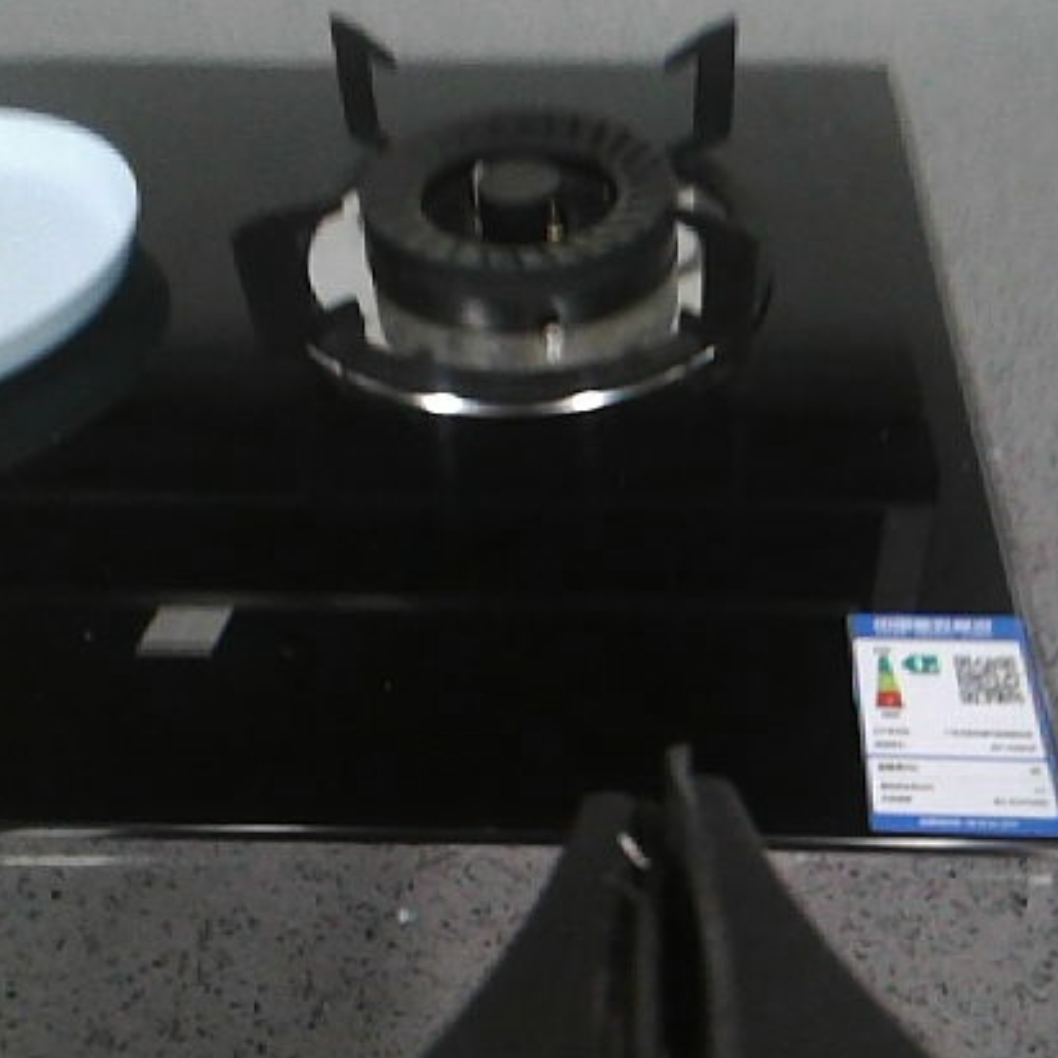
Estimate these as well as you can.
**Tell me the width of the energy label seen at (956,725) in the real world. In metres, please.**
About 0.05 meters, judging by the image.

